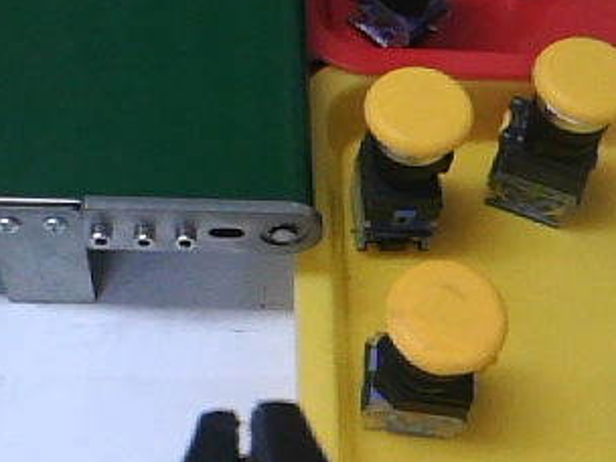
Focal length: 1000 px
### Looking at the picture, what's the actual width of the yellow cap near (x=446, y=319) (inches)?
1.4 in

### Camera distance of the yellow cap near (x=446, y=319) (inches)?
11.9 in

